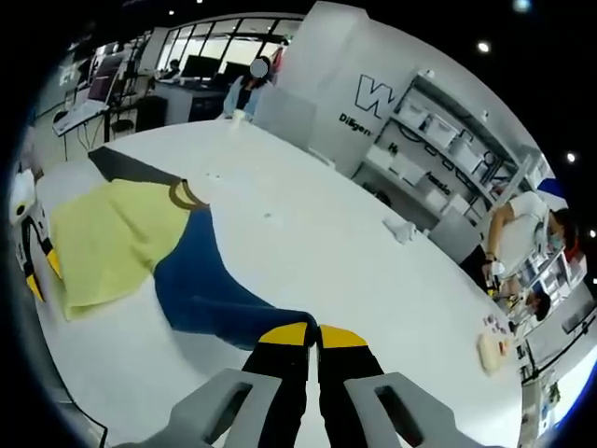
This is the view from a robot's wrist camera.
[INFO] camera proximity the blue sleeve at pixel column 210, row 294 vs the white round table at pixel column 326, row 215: The blue sleeve.
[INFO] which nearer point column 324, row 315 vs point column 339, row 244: Point column 324, row 315.
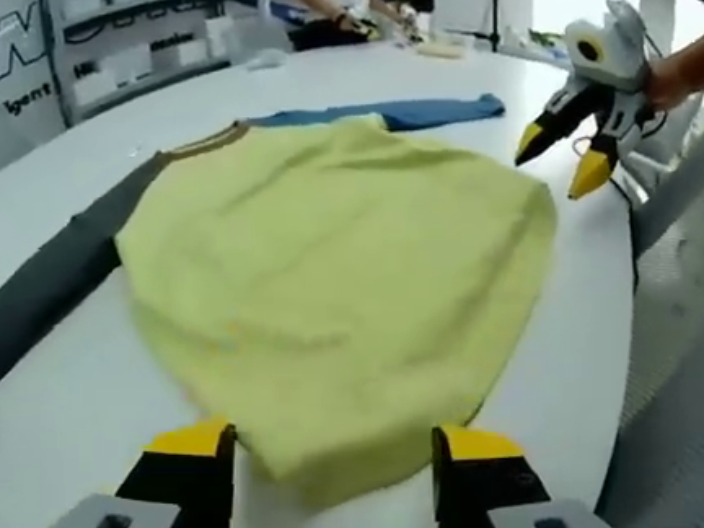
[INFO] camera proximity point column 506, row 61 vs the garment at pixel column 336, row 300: The garment at pixel column 336, row 300.
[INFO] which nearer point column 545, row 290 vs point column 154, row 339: Point column 154, row 339.
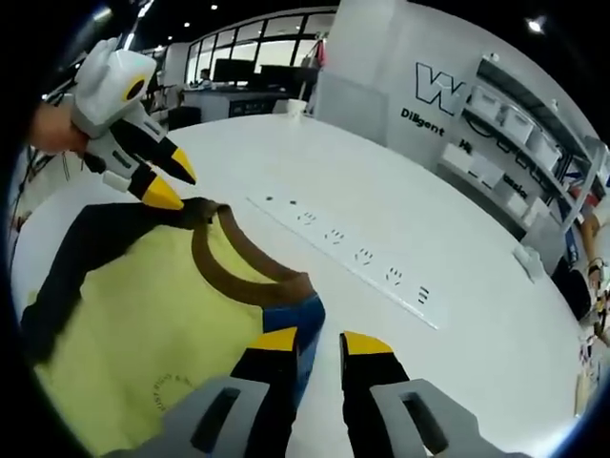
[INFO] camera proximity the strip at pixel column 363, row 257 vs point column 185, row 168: Point column 185, row 168.
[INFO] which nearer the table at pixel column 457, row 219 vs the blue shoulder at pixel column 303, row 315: The blue shoulder.
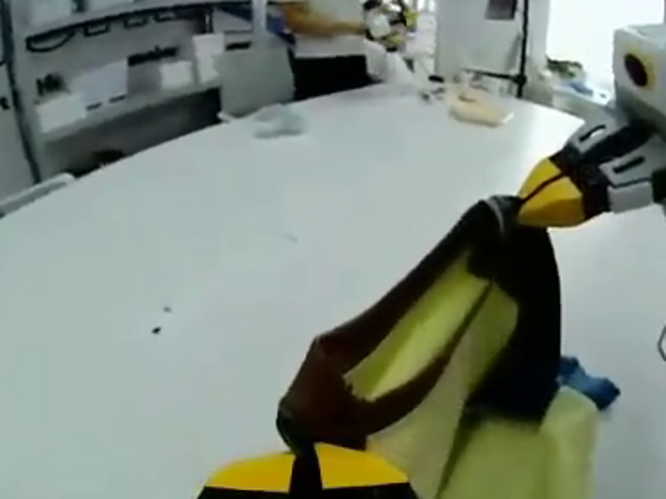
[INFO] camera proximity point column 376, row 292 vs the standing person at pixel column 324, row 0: Point column 376, row 292.
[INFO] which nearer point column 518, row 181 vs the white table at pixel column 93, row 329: The white table at pixel column 93, row 329.
